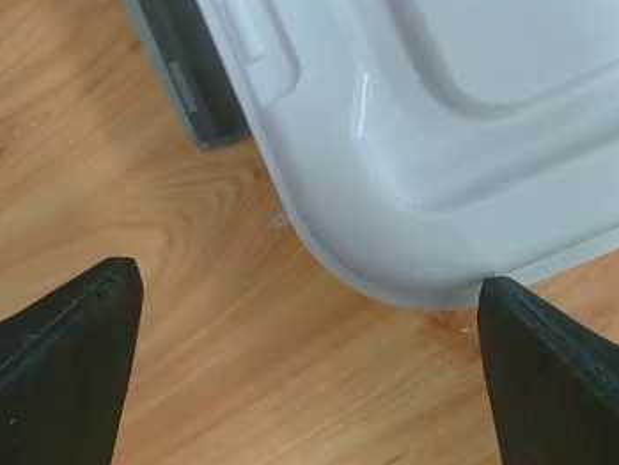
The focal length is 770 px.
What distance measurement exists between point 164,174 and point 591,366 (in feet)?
0.790

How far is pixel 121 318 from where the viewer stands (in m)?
0.138

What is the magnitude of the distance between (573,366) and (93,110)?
26.2 cm

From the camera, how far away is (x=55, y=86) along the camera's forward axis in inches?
12.58

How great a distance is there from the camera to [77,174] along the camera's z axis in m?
0.320

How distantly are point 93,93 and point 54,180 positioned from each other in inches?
1.57

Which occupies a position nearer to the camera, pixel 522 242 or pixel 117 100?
pixel 522 242

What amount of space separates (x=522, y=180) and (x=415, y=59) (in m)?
0.031

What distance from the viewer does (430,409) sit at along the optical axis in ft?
1.004

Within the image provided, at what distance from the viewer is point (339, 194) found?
150 millimetres

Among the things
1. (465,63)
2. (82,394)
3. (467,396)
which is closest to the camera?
(82,394)

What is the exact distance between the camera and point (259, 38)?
151mm

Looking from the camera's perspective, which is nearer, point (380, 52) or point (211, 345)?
point (380, 52)

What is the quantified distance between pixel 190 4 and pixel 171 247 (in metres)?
0.154

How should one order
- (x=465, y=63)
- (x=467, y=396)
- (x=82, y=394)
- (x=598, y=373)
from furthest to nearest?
1. (x=467, y=396)
2. (x=465, y=63)
3. (x=82, y=394)
4. (x=598, y=373)

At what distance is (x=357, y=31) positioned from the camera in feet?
0.485

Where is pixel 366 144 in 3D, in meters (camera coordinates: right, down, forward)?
(0.011, -0.017, 0.148)

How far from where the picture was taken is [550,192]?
14.7cm

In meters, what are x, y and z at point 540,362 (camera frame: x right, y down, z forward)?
(0.033, 0.019, 0.111)

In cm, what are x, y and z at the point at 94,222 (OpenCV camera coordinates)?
(-8.9, -0.4, 31.9)

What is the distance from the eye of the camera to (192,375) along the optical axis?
316 millimetres

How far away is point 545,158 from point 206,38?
83mm

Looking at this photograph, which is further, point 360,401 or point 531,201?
point 360,401
